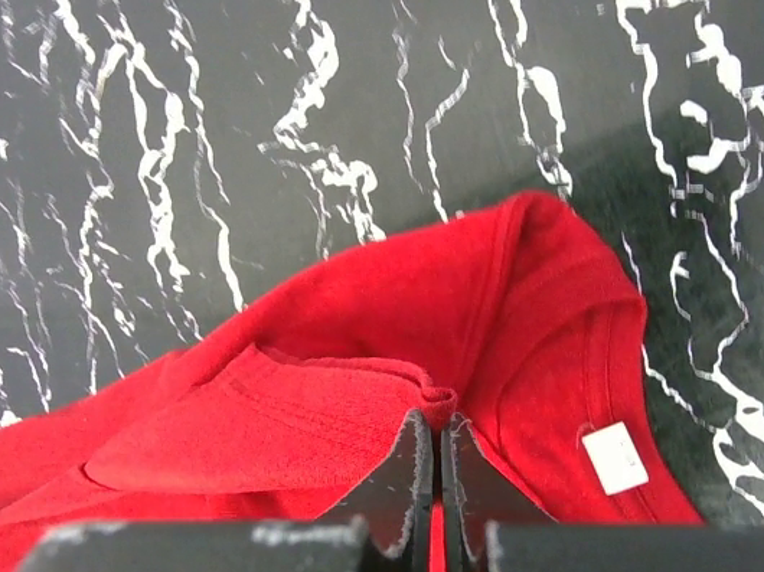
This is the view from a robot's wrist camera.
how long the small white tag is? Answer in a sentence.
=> Taking its longest dimension, the small white tag measures about 2.7 centimetres.
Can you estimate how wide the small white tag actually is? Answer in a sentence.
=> The breadth of the small white tag is about 1.8 centimetres.
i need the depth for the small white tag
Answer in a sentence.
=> Along the camera's viewing axis, the small white tag is 24.4 centimetres out.
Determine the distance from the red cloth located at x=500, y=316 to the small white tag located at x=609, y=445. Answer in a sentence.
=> The real-world distance between the red cloth located at x=500, y=316 and the small white tag located at x=609, y=445 is approximately 7.4 centimetres.
